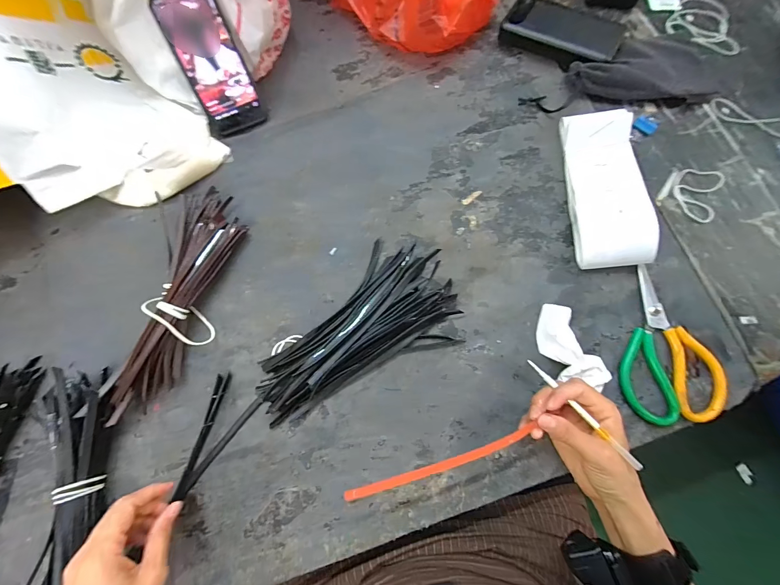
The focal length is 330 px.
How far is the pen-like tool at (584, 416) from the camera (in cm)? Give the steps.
Opposite edges: (527, 360), (641, 470)
Actual span across the view ≈ 15.1 cm
Span in pixels = √((641 − 527)² + (470 − 360)²) = 158 px
Distance from the camera = focal length × actual span / span in pixels = 330 × 15.1 / 158 = 31.5 cm
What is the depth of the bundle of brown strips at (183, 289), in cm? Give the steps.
Opposite edges: (212, 186), (111, 426)
Actual span across the view ≈ 30.7 cm
Span in pixels = √((212 − 111)² + (426 − 186)²) = 260 px
Distance from the camera = focal length × actual span / span in pixels = 330 × 30.7 / 260 = 39.0 cm
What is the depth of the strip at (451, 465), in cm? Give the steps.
Opposite edges: (344, 499), (536, 428)
Actual span across the view ≈ 19.0 cm
Span in pixels = √((536 − 344)² + (499 − 428)²) = 205 px
Distance from the camera = focal length × actual span / span in pixels = 330 × 19.0 / 205 = 30.6 cm
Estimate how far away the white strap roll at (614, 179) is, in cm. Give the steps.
Opposite edges: (600, 111), (623, 266)
Actual span across the view ≈ 19.2 cm
Span in pixels = √((623 − 600)² + (266 − 111)²) = 157 px
Distance from the camera = focal length × actual span / span in pixels = 330 × 19.2 / 157 = 40.4 cm
